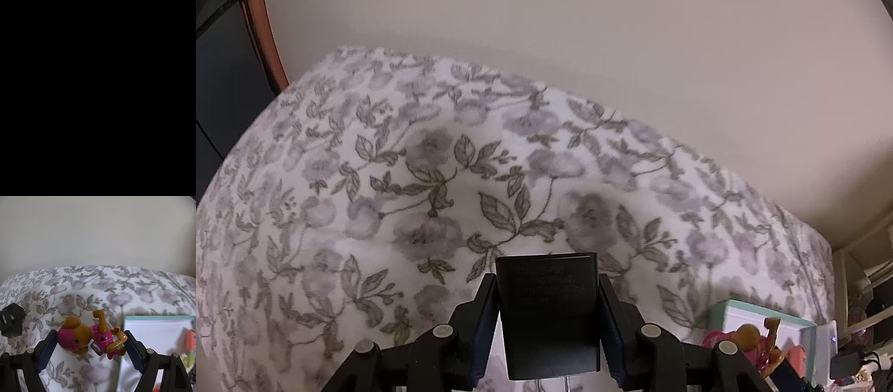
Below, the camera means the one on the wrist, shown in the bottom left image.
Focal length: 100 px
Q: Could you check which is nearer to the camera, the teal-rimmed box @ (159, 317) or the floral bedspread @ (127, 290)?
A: Should be the teal-rimmed box.
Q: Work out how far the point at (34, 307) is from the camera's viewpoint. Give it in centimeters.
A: About 29.4 cm.
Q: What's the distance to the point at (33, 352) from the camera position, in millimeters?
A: Estimated at 55 mm.
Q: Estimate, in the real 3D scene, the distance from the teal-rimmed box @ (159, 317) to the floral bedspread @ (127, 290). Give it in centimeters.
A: It's about 12.7 cm.
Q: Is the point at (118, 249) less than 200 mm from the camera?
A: no
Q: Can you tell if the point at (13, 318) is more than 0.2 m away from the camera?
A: no
